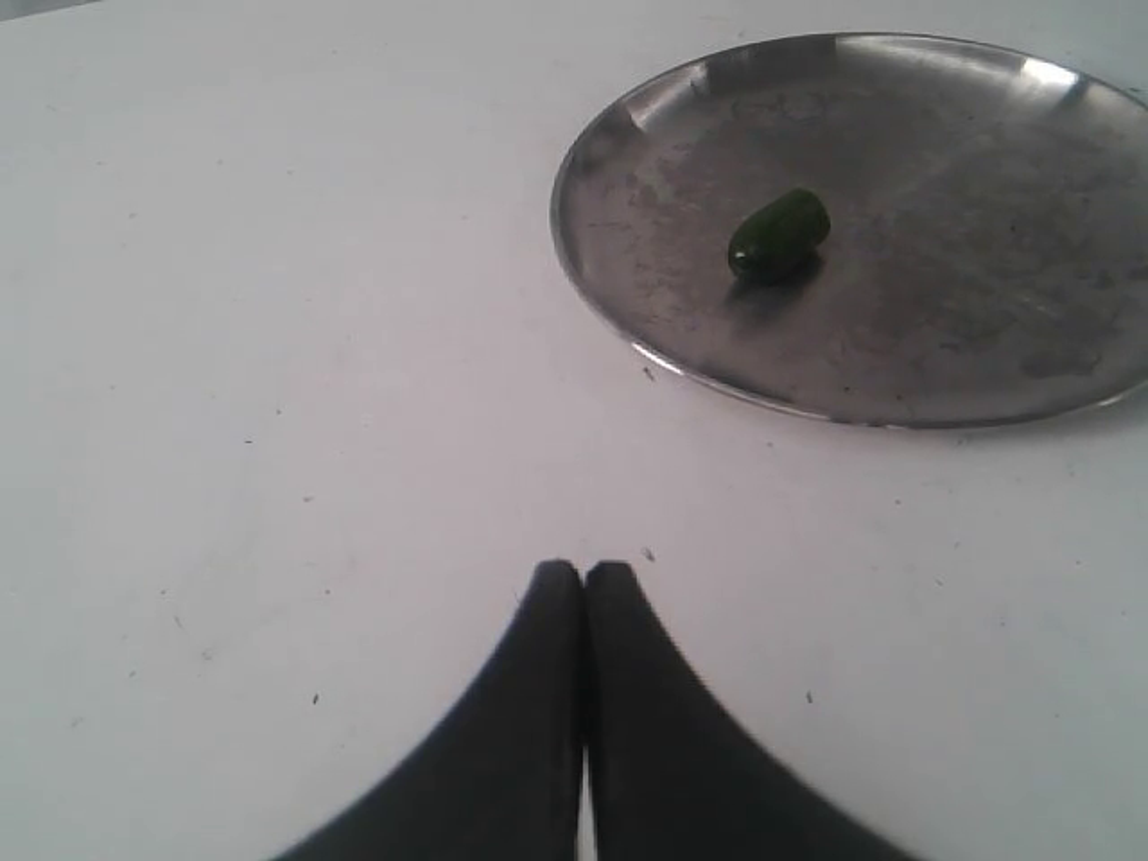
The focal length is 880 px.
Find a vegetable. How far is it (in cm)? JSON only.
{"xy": [782, 232], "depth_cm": 32.2}
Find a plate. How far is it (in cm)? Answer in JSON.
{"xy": [971, 295], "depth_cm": 31.5}
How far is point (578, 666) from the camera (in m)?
0.090
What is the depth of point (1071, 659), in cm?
21.7
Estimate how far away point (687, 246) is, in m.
0.348
